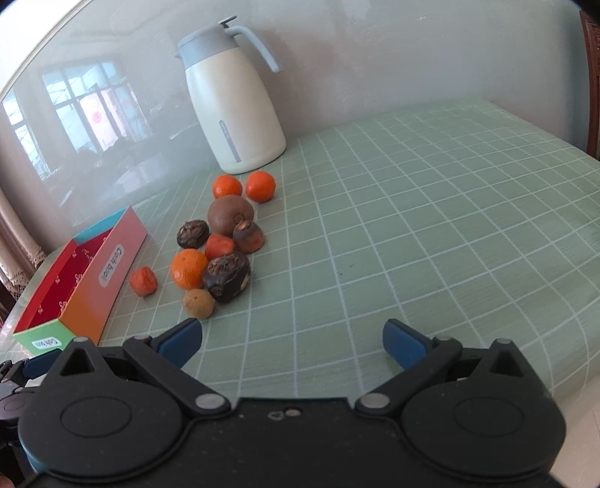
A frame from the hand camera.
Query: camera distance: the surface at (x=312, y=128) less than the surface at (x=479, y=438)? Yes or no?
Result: no
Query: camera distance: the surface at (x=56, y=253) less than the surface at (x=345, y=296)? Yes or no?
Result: no
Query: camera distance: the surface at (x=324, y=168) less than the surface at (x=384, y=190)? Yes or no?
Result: no
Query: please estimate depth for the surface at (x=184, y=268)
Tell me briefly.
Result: The camera is separated from the surface at (x=184, y=268) by 24.4 centimeters.
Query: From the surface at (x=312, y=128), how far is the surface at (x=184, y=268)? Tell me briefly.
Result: From the surface at (x=312, y=128) to the surface at (x=184, y=268) it is 41.3 centimeters.
